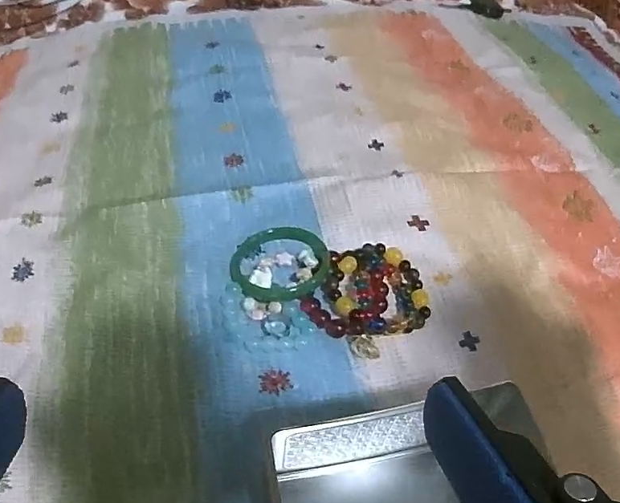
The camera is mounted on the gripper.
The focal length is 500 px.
| sensor-to-point (218, 390) distance | 30.4 cm. |
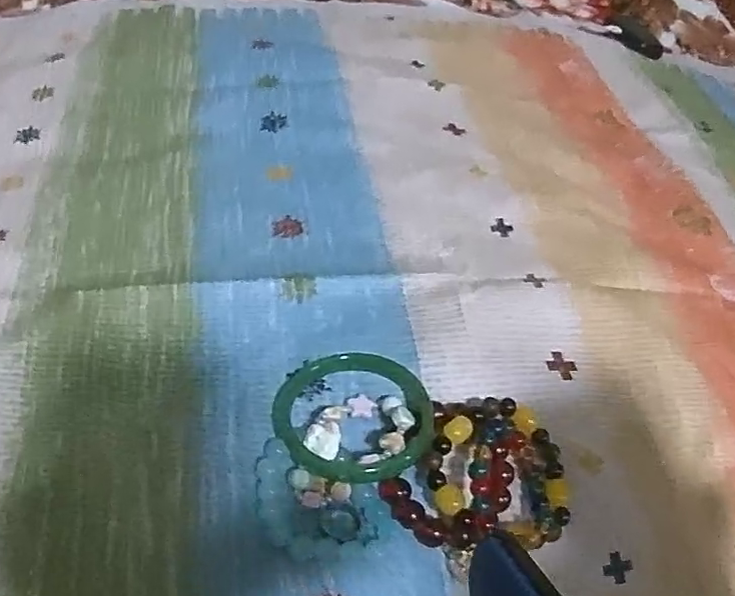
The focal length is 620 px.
| sensor-to-point (702, 44) distance | 76.4 cm. |
